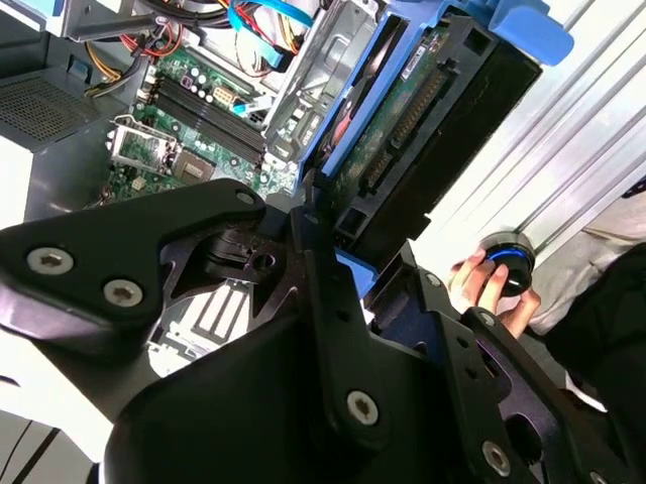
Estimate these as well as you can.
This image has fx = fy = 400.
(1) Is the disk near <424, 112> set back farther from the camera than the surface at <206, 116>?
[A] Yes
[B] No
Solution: B
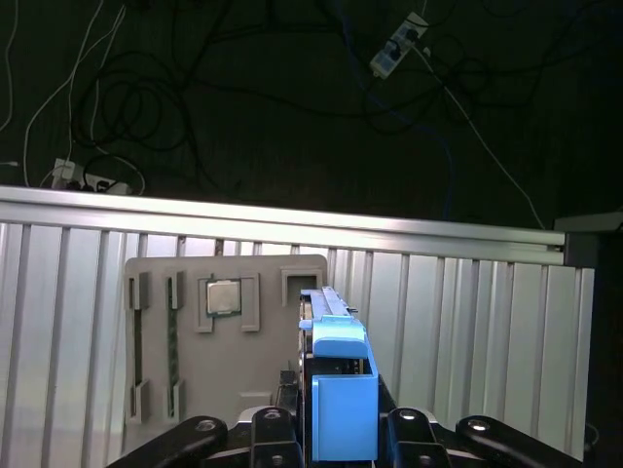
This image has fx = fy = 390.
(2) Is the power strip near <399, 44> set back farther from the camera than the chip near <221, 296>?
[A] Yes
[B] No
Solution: A
